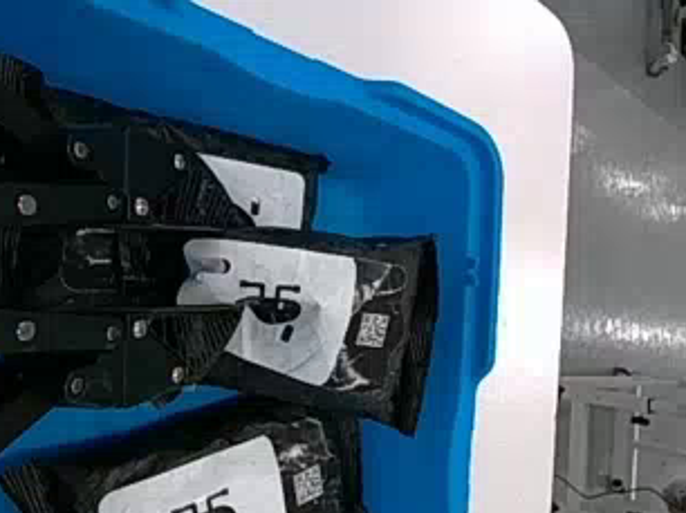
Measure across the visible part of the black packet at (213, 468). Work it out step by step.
True span ≈ 14.4 cm
Edges: (19, 468), (359, 468)
Apparent span = 359 − 19 = 340 px
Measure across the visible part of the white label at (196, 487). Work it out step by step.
True span ≈ 6.3 cm
Edges: (126, 487), (281, 487)
Apparent span = 281 − 126 = 155 px
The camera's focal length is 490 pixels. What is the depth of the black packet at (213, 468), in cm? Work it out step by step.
Depth = focal length × true span ÷ apparent span = 490 × 14.4 ÷ 340 = 20.8 cm
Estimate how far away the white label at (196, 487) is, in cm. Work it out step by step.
Depth = focal length × true span ÷ apparent span = 490 × 6.3 ÷ 155 = 19.9 cm
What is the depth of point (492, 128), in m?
0.368
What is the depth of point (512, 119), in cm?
38.4
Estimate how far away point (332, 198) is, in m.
0.265
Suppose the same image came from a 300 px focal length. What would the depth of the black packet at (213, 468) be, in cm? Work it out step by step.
Depth = focal length × true span ÷ apparent span = 300 × 14.4 ÷ 340 = 12.7 cm
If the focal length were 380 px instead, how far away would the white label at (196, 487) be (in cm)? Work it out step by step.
Depth = focal length × true span ÷ apparent span = 380 × 6.3 ÷ 155 = 15.4 cm
